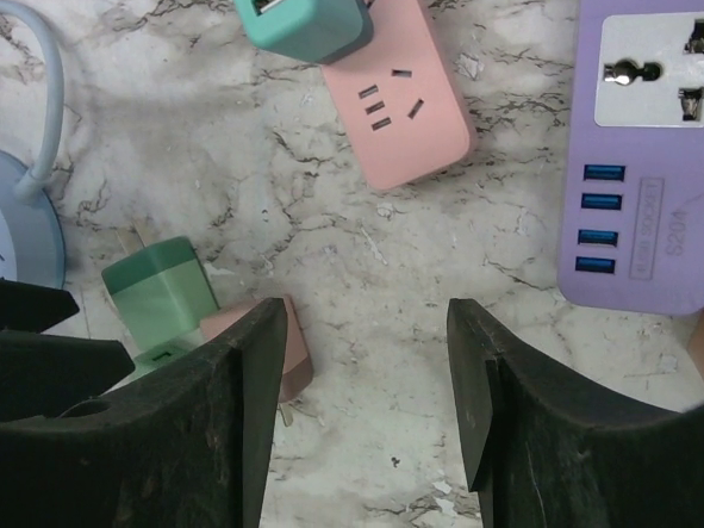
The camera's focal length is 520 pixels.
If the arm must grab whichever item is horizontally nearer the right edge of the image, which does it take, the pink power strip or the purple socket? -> the purple socket
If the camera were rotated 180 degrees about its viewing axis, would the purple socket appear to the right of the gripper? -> no
